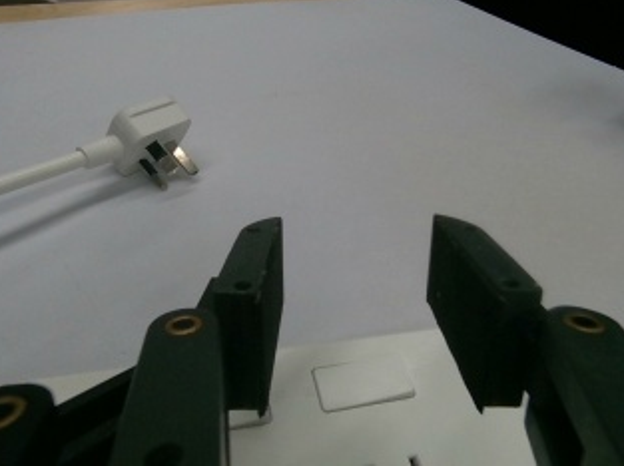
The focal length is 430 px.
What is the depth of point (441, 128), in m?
0.315
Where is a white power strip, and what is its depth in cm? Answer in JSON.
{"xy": [401, 421], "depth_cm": 12.3}
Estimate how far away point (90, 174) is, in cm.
21.8
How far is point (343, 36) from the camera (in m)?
0.426
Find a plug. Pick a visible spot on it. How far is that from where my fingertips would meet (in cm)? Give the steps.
Where the fingertips would meet: at (350, 255), depth ≈ 11.4 cm
Plug: at (140, 142), depth ≈ 19.6 cm
Ahead = object depth - fingertip depth = 19.6 - 11.4 = 8.2 cm
Right of the fingertips ≈ -8.8 cm
Down from the fingertips ≈ -4.6 cm
Straight-line distance = sqrt(ahead^2 + right^2 + down^2) = sqrt(8.2^2 + (-8.8)^2 + (-4.6)^2) = 12.9 cm
